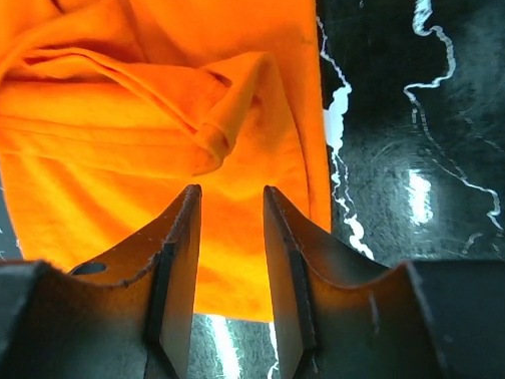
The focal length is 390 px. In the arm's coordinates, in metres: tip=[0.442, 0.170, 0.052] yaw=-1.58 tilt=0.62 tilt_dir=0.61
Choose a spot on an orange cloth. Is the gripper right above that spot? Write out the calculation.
Orange cloth: at (134, 35)
Where the gripper would land: (255, 165)
Gap right in the picture ~ -0.054 m
Gap up in the picture ~ 0.055 m
Picture right, in the arm's axes = (cos(yaw), sin(yaw)) = (cos(-1.58), sin(-1.58)) = (-0.009, -1.000)
Picture up, in the arm's axes = (-sin(yaw), cos(yaw)) = (1.000, -0.009)
Move = gap right * picture right + gap up * picture up = -0.054 * (-0.009, -1.000) + 0.055 * (1.000, -0.009) = (0.055, 0.054) m
New position = tip + move = (0.442, 0.170) + (0.055, 0.054) = (0.497, 0.224) m
Distance to move = sqrt(0.055**2 + 0.054**2) = 0.077 m
Lined up (within 0.02 m)? 0.077 >= 0.02, so no
